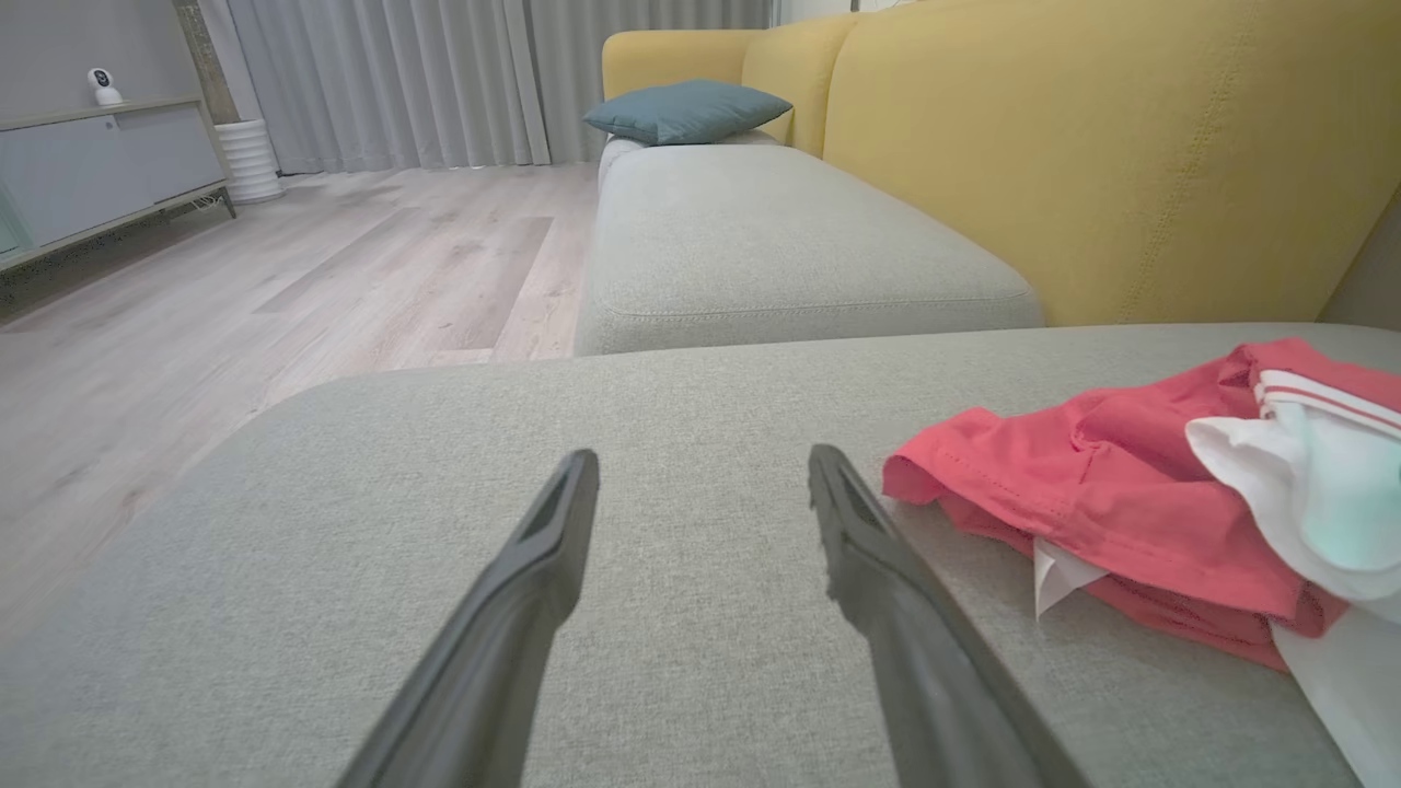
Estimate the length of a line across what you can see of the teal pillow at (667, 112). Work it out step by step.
Actual size ≈ 64.9 cm
Edges: (584, 116), (790, 108)
Size in pixels = √((790 − 584)² + (116 − 108)²) = 206 px
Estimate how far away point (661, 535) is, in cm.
24.7
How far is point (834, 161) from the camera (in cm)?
138.6
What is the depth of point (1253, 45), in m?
0.452
